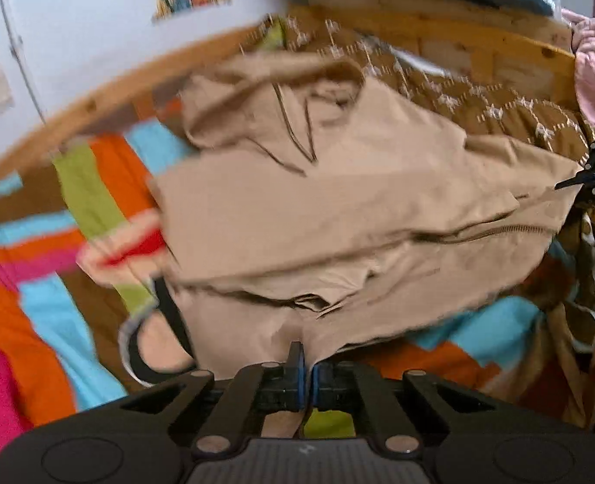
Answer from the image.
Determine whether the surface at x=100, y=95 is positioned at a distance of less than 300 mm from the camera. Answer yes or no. No.
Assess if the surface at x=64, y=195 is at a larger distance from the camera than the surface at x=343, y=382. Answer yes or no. Yes.
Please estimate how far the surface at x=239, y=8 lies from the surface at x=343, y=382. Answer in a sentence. Between the surface at x=239, y=8 and the surface at x=343, y=382, the distance is 926 mm.
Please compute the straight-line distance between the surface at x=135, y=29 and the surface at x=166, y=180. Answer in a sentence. The segment joining the surface at x=135, y=29 and the surface at x=166, y=180 has a length of 432 mm.
